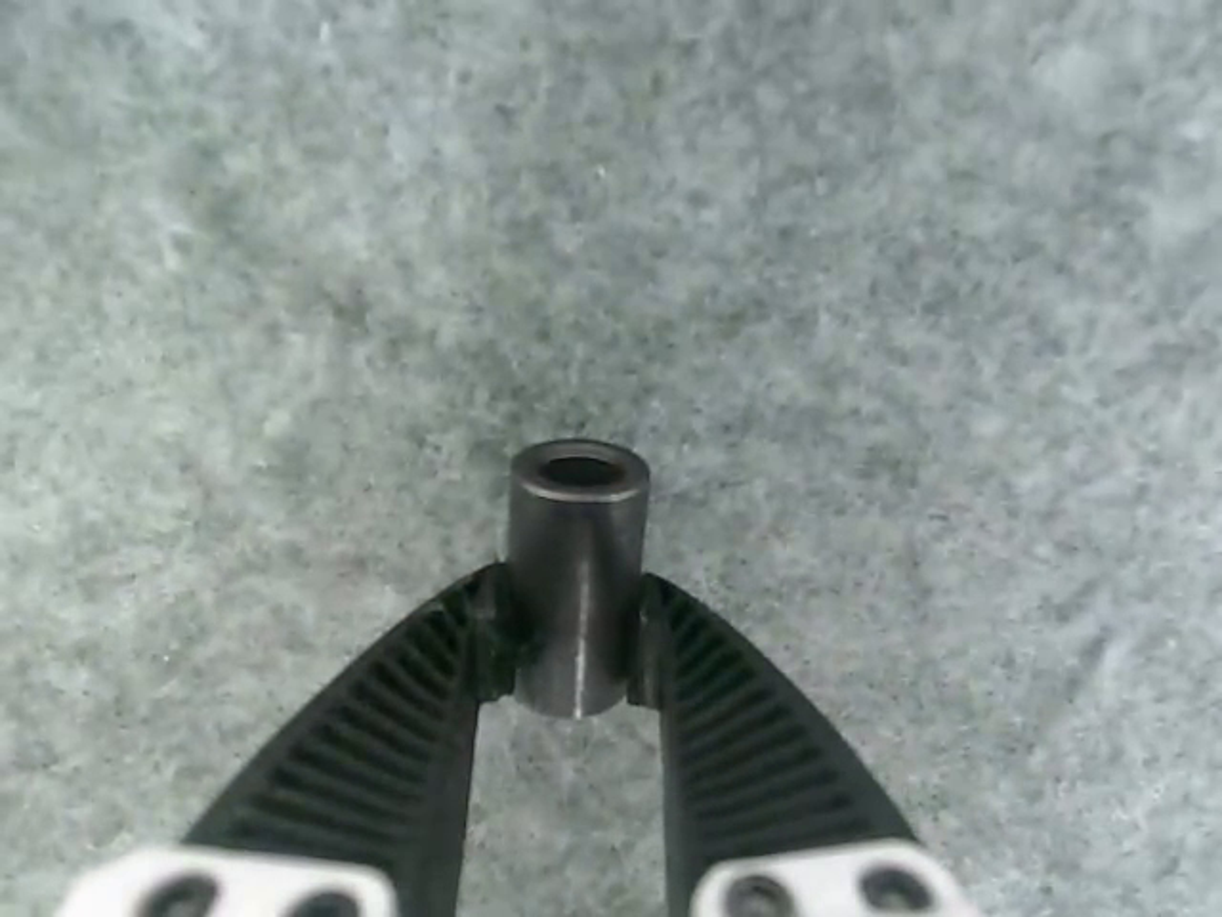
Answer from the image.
[request] Is the breadth of the upright sleeve smaller than 7.5 mm? Return JSON.
[reply] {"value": false}
[request] Can u tell how long the upright sleeve is
(in mm) A rough figure will do. Return JSON.
[reply] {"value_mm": 40}
[request] how far away is the upright sleeve from the camera in this shot
(in mm) A rough figure will do. Return JSON.
[reply] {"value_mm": 111}
